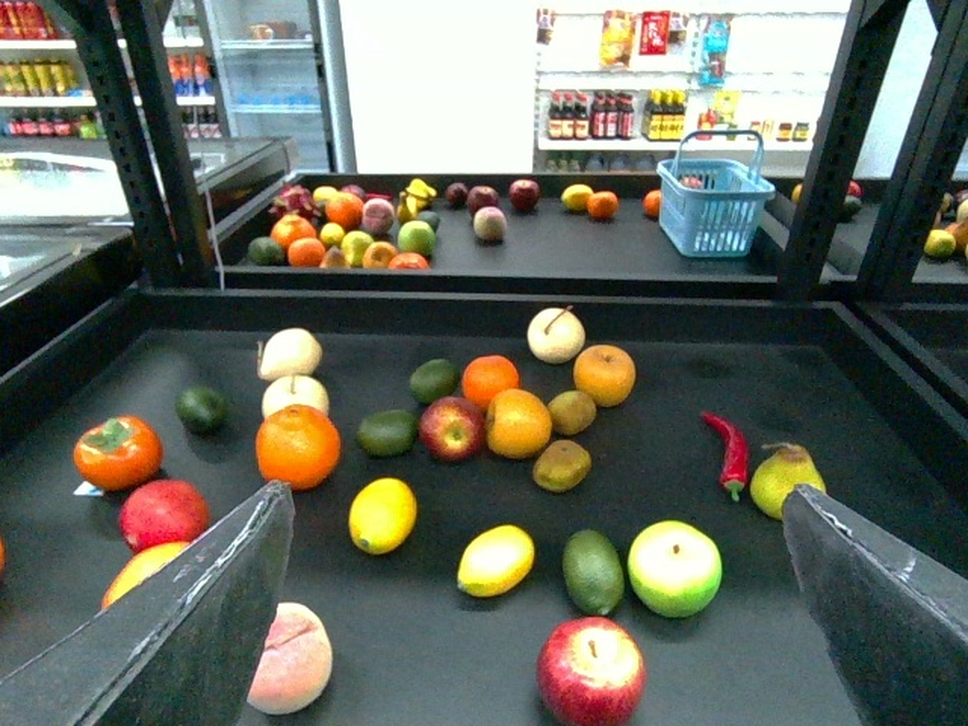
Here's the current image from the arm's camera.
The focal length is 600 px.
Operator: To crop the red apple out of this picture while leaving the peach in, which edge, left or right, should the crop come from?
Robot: Right
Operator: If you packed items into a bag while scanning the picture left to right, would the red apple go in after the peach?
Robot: Yes
